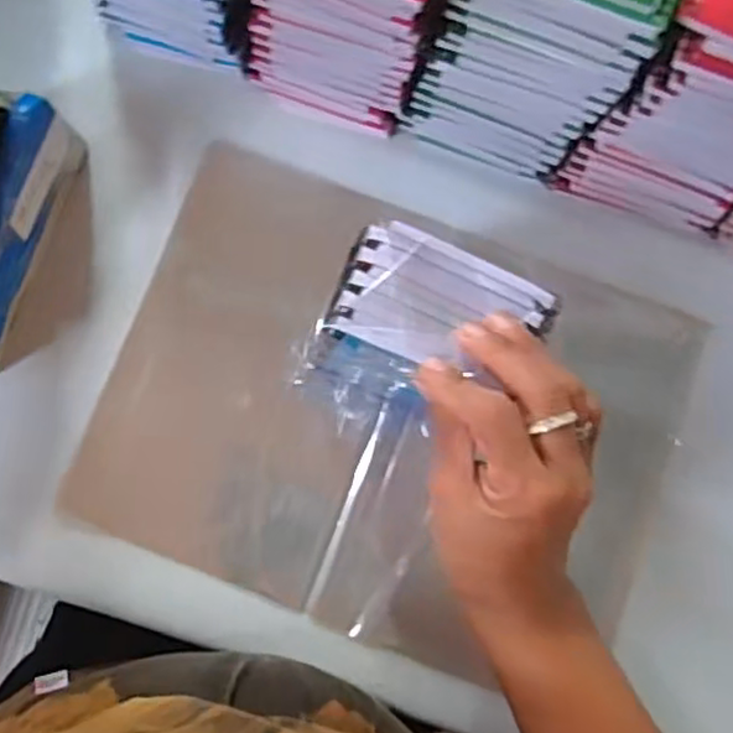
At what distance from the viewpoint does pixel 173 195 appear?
19.22 inches

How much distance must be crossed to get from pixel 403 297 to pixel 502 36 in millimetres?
139

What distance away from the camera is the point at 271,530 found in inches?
18.73

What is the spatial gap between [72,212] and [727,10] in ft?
1.17

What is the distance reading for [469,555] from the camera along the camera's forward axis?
35.9 centimetres

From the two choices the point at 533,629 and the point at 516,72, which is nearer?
the point at 533,629

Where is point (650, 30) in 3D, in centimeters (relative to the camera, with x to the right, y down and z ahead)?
(11.7, -14.4, 36.1)

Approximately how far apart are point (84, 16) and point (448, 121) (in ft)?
0.81

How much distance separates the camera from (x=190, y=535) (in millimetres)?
465

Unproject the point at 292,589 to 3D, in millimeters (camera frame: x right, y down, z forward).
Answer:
(-47, 131, 469)

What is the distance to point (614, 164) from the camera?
484mm

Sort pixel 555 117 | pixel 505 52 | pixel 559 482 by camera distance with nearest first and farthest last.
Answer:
pixel 559 482
pixel 505 52
pixel 555 117

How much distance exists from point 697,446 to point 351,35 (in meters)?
0.32

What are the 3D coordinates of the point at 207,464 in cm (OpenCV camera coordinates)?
(-9.9, 5.9, 47.4)

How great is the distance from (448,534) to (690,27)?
242 mm

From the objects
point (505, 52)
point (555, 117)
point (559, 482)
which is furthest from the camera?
point (555, 117)

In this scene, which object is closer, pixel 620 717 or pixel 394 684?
pixel 620 717

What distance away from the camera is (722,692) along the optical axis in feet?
1.64

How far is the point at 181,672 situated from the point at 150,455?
0.412 feet

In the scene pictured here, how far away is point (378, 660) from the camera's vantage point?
470 millimetres

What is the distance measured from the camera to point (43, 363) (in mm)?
461

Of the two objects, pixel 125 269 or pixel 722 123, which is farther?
pixel 125 269

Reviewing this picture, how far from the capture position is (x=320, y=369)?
487 millimetres
